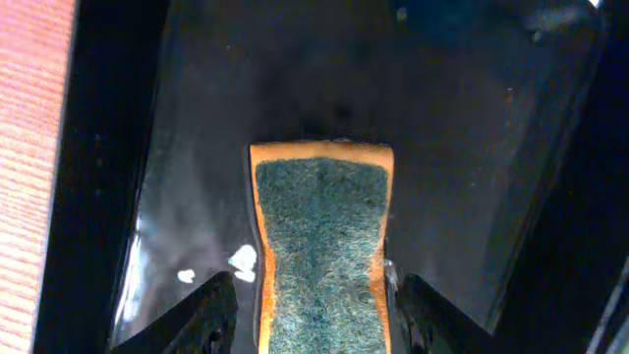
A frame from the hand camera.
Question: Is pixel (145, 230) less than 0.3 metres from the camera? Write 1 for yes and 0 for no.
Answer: 1

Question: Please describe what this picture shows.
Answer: A sponge with a dark green top and an orange underside lies in a glossy black tray, with dark gripper fingers visible at the bottom of the image.

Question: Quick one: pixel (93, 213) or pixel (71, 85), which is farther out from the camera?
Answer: Pixel (93, 213)

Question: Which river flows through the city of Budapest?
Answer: The Danube flows through Budapest.

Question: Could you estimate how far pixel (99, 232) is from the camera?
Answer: 0.125 metres

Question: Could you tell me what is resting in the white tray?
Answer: The tray is black rather than white, and a sponge is resting in it.

